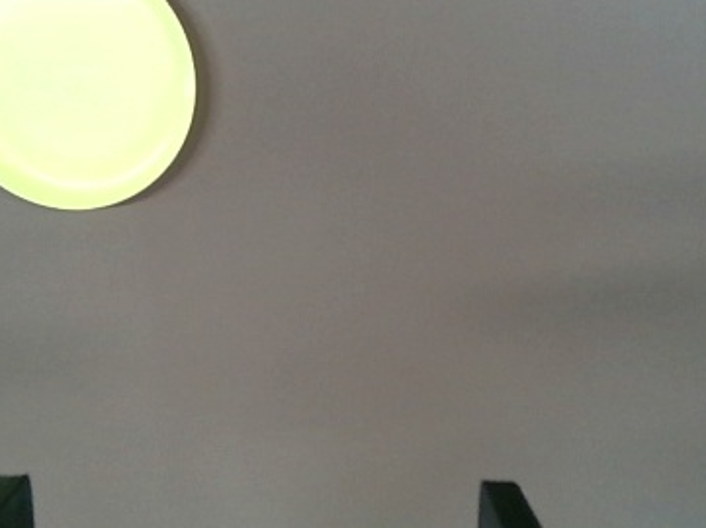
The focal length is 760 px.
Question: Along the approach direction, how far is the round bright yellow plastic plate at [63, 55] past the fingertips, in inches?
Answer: 15.6 in

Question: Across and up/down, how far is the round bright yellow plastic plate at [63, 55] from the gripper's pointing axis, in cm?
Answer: 16.4 cm left and 13.5 cm up

